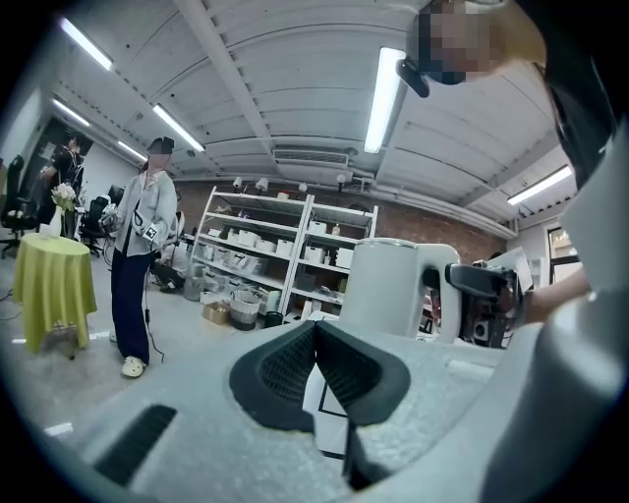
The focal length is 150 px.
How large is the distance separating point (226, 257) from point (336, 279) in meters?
1.853

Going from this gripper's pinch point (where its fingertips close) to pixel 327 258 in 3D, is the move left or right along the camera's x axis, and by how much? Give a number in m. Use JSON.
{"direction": "right", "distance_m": 0.169}

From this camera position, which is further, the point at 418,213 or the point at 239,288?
the point at 418,213

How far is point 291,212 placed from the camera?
2.729 meters

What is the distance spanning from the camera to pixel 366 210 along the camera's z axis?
2.102 m

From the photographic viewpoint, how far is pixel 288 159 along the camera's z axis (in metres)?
2.319

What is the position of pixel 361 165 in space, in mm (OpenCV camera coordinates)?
(838, -1535, 2465)

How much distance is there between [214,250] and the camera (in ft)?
7.473

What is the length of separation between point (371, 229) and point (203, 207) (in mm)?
4154

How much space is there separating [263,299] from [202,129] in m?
3.377

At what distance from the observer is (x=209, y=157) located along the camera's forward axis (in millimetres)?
3010

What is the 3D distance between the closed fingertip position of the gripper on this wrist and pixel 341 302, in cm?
187.5

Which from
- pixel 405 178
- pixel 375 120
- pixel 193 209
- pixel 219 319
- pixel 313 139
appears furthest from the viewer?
pixel 193 209

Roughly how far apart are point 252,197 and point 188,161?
3154mm

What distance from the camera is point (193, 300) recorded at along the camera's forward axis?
1923 mm

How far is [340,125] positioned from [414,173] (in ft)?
5.106

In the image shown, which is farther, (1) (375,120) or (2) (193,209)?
(2) (193,209)

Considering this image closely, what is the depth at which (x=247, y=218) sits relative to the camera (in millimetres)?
2499

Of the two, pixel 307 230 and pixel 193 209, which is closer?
pixel 307 230

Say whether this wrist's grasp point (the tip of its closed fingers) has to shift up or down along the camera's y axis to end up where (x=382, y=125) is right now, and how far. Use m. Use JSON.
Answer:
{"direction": "up", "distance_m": 1.352}

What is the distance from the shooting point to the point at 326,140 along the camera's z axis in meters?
2.016

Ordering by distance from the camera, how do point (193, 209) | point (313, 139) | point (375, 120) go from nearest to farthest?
1. point (375, 120)
2. point (313, 139)
3. point (193, 209)

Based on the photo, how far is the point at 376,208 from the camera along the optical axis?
2050 millimetres

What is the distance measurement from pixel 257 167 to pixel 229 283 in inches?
110.20

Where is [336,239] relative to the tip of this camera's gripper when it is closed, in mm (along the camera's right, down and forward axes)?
(285, -186, 1944)

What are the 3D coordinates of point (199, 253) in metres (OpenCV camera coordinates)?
(-2.149, 0.099, 2.327)

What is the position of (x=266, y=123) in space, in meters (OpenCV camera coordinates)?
(-0.782, -2.013, 1.896)
